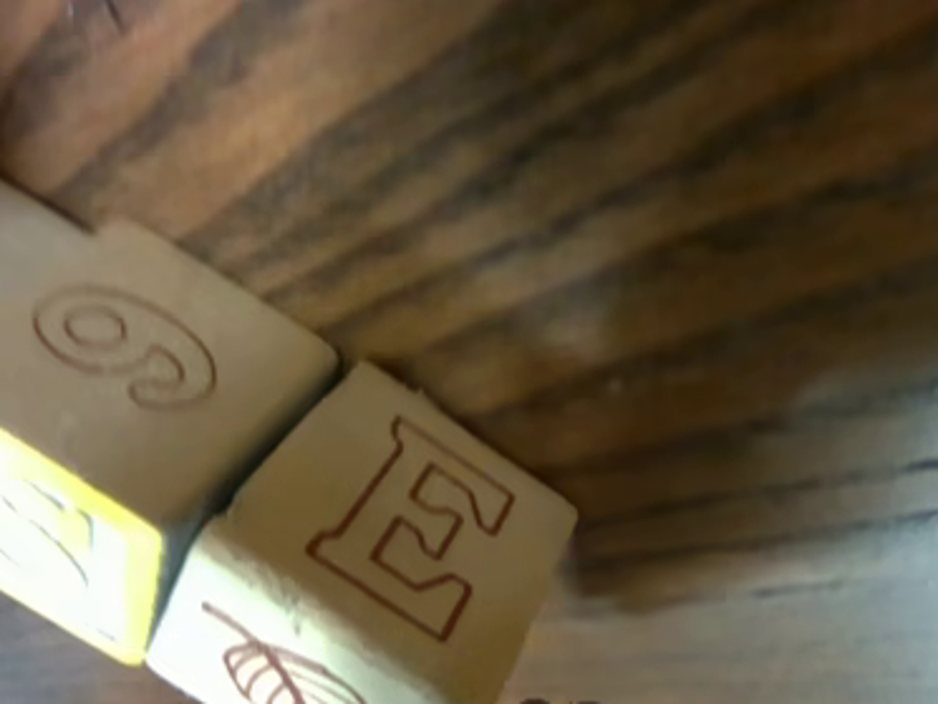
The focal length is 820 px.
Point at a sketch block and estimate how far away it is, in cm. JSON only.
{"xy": [366, 584], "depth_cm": 7.7}
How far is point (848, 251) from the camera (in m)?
0.069
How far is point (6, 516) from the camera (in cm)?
7.8
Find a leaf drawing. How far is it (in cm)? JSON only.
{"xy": [288, 685], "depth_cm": 8.1}
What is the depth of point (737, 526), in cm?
9.1
